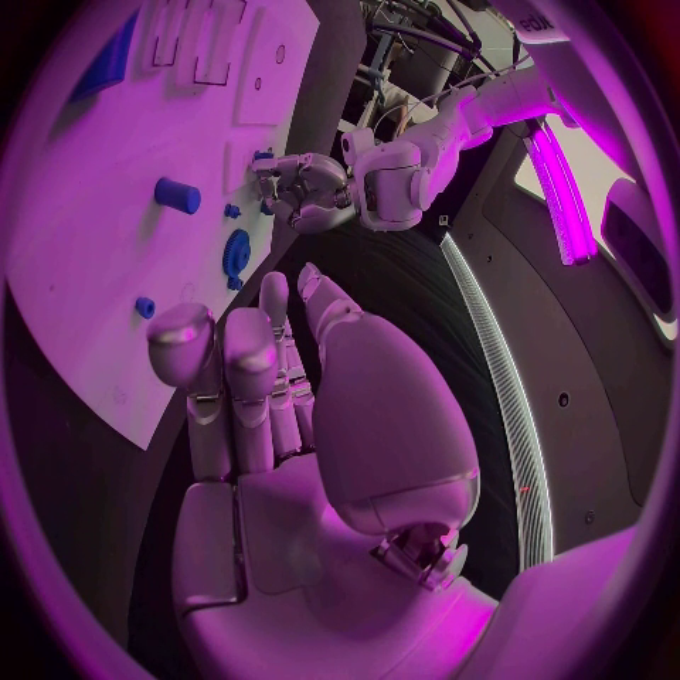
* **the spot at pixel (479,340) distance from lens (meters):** 1.6
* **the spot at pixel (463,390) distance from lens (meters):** 1.1
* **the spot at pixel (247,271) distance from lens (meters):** 0.3
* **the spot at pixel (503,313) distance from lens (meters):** 1.4
